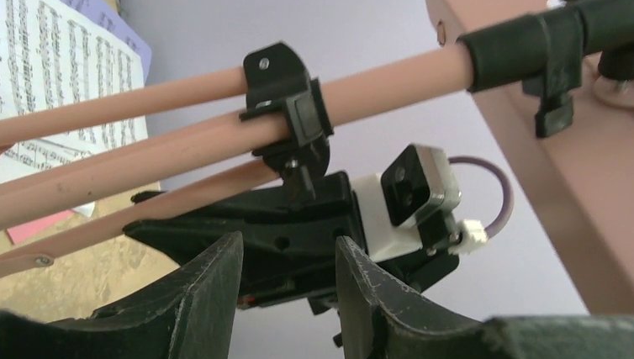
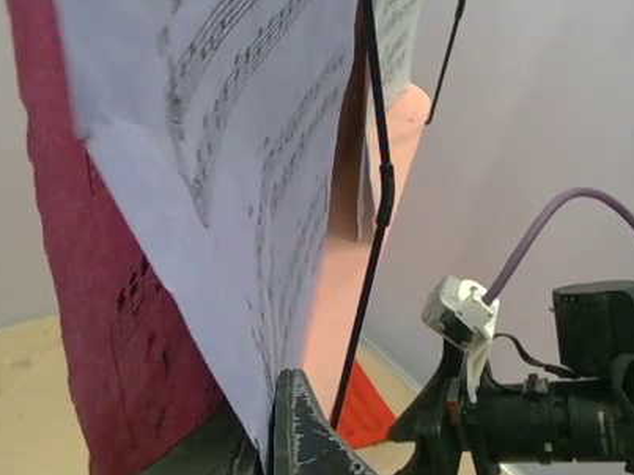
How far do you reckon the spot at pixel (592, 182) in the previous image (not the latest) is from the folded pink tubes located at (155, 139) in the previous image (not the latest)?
around 171 millimetres
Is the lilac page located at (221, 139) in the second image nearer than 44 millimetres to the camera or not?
nope
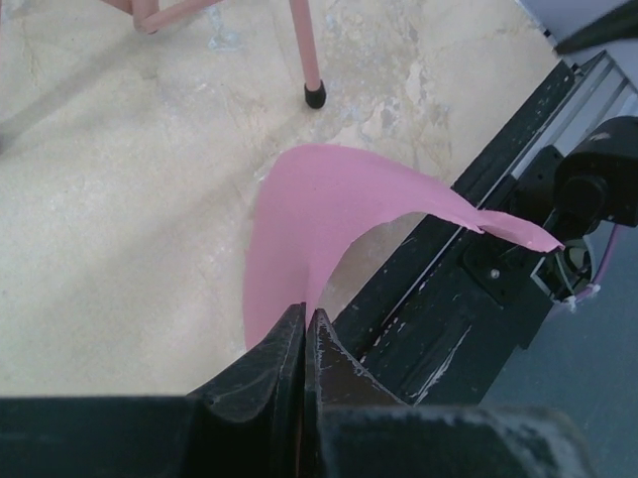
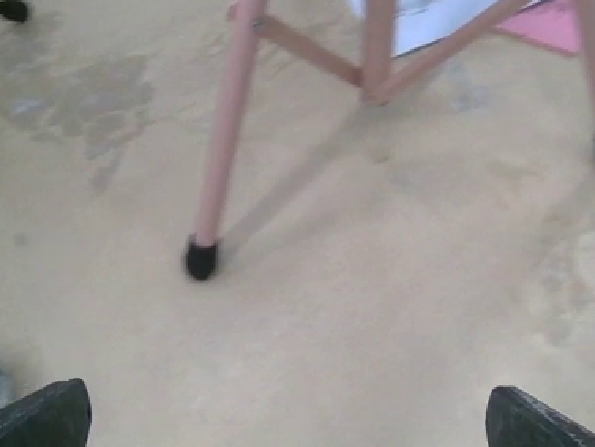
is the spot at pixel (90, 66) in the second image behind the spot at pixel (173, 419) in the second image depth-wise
nope
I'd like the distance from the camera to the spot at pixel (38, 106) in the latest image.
around 479 millimetres
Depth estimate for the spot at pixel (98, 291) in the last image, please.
around 401 millimetres
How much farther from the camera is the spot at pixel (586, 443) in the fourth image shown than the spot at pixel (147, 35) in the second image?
20 millimetres
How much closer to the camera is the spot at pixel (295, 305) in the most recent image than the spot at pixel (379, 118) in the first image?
234 millimetres
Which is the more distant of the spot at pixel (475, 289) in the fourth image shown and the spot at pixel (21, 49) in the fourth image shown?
the spot at pixel (21, 49) in the fourth image shown
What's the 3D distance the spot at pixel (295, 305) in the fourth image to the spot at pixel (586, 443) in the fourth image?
around 291 millimetres
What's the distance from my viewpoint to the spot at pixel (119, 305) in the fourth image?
around 396 millimetres
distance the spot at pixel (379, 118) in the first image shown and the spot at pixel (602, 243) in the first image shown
around 507 millimetres
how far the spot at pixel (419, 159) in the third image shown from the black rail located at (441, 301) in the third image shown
around 144 millimetres
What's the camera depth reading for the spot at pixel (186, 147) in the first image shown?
around 136 millimetres
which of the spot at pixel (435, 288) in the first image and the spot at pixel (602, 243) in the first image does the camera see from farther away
the spot at pixel (435, 288) in the first image
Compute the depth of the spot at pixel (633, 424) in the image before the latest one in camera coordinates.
around 443 millimetres
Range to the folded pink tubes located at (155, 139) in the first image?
around 139 millimetres
